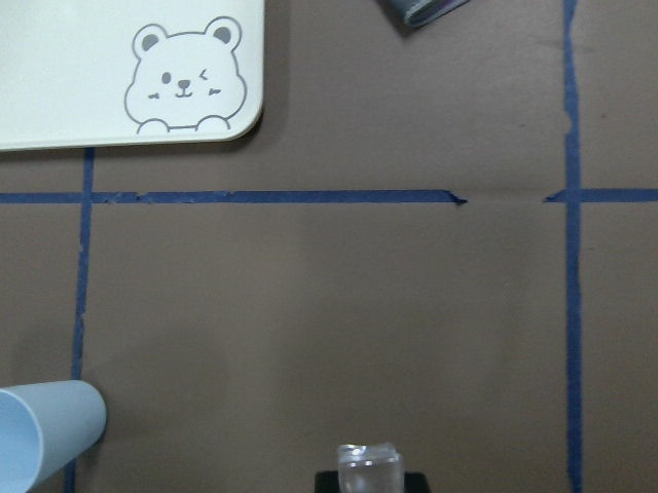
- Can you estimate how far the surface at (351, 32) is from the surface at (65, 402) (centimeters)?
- about 36.2 centimeters
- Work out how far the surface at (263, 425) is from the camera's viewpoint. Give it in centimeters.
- about 37.2 centimeters
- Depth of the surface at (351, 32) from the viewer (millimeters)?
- about 382 millimeters
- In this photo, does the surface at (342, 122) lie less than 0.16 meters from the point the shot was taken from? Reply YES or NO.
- NO
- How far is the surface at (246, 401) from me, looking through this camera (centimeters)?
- about 37.6 centimeters
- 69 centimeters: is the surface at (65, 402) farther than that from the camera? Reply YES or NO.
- NO
